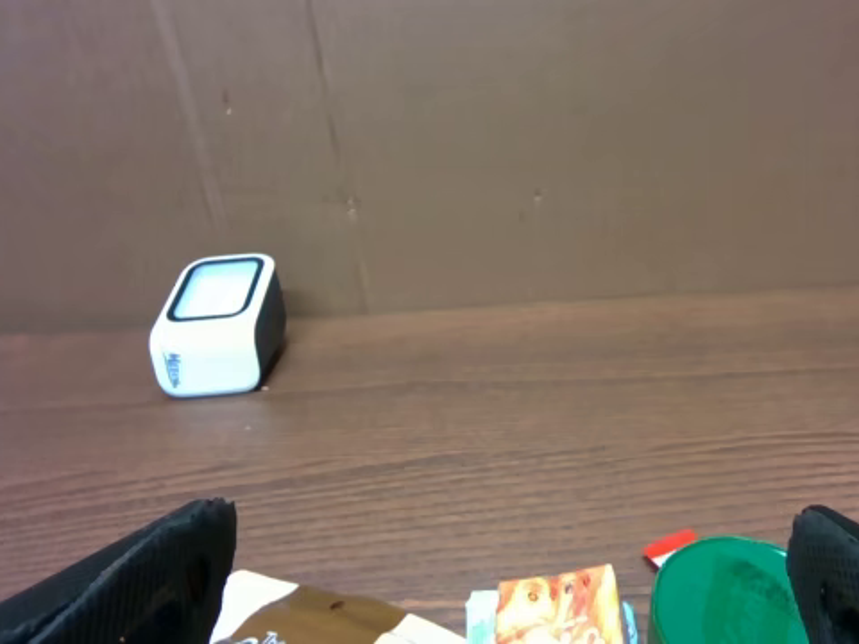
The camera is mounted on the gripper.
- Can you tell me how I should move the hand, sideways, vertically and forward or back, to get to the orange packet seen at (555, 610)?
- right: 0.016 meters, down: 0.130 meters, forward: 0.090 meters
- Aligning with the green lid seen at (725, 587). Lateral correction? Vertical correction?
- right: 0.072 meters, down: 0.095 meters
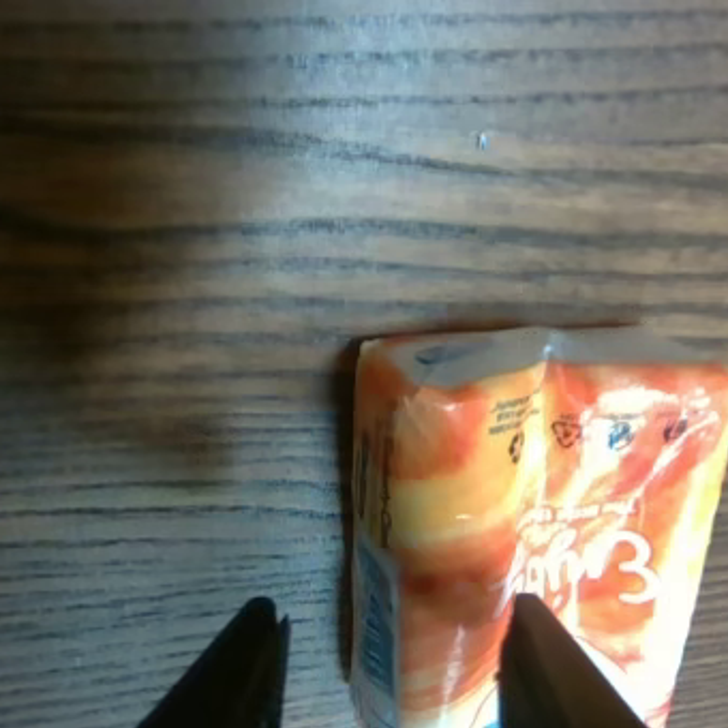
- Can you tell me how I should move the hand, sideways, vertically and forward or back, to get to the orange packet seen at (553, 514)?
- right: 0.024 meters, up: 0.015 meters, forward: 0.006 meters
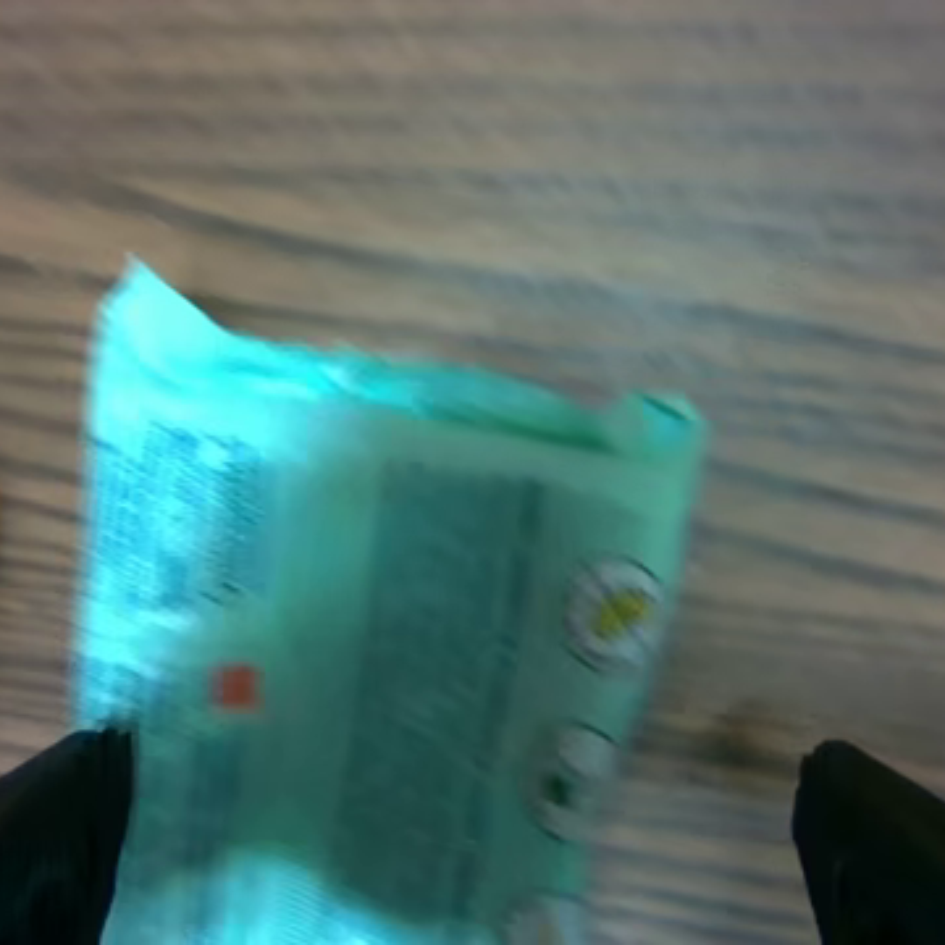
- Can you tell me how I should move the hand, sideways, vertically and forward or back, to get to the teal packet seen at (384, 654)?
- left: 0.010 meters, up: 0.010 meters, forward: 0.010 meters
